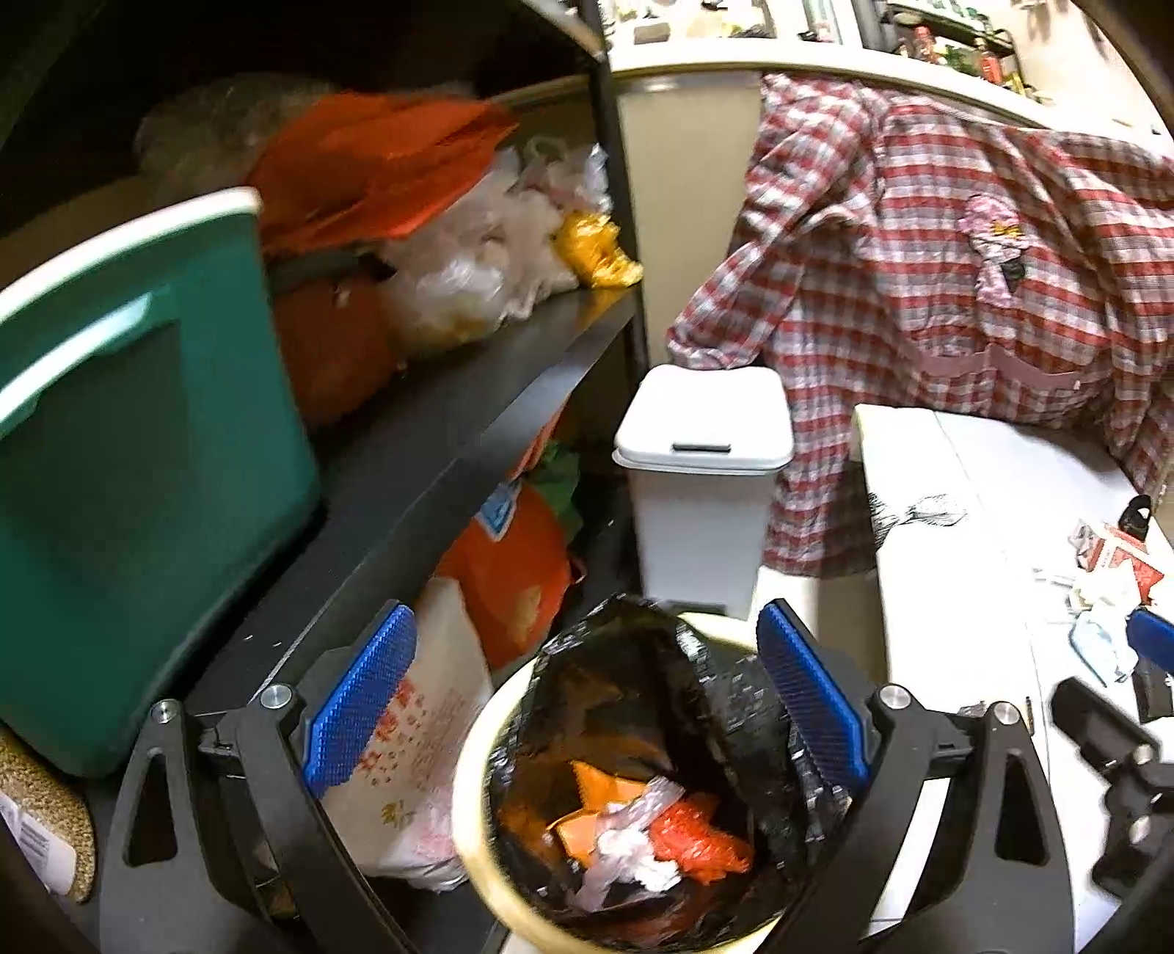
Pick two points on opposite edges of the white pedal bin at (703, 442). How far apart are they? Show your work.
Actual span ≈ 18.0 cm
Edge pixels: (616, 461), (772, 497)
Span in the image = √((772 − 616)² + (497 − 461)²) = 160 px
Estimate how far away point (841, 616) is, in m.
0.63
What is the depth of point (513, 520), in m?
0.45
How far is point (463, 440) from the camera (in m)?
0.25
